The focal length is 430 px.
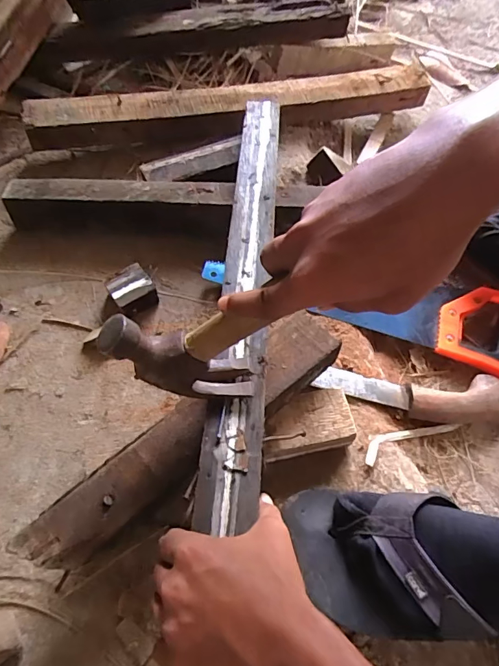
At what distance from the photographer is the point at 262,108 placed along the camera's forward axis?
63.4 cm

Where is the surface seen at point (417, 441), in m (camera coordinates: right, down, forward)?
(0.190, 0.123, 0.496)

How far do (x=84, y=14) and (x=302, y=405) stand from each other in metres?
0.745

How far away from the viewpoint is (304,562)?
1.274 feet

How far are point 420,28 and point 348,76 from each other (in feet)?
1.339

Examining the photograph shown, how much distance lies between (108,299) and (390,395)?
1.206 ft

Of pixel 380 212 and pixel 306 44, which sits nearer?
pixel 380 212

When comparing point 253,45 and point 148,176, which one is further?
point 253,45

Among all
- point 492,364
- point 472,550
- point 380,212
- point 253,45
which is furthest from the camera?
point 253,45

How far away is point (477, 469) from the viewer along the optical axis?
1.622 feet

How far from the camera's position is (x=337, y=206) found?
222 mm

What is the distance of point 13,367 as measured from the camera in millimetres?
507

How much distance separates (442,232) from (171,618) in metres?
0.267

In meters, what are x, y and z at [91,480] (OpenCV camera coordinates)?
(-0.134, 0.125, 0.367)

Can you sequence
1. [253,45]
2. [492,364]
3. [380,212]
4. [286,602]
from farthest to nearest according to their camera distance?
[253,45], [492,364], [286,602], [380,212]

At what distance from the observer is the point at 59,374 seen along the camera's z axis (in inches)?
19.83

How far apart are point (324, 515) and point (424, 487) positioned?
0.123 meters

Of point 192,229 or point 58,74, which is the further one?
point 58,74

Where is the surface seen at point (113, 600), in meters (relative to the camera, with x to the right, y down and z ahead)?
(-0.123, 0.242, 0.392)

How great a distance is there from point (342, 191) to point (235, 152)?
465 mm

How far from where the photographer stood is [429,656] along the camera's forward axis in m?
0.382

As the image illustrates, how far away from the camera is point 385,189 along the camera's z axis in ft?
0.672

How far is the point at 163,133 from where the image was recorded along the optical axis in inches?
26.81
